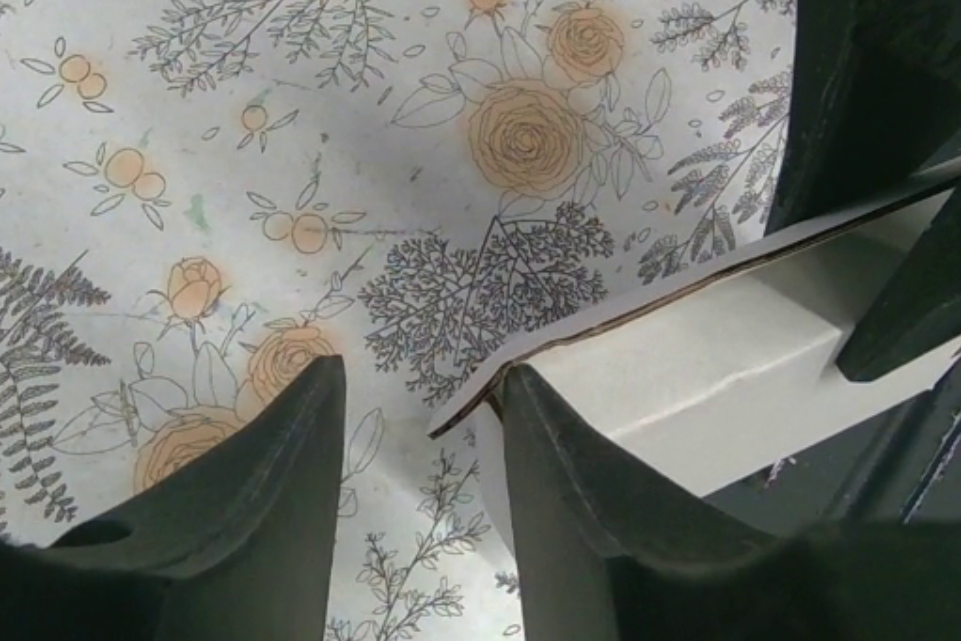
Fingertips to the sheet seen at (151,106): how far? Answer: Approximately 6.2in.
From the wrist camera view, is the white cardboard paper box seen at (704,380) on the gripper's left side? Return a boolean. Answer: False
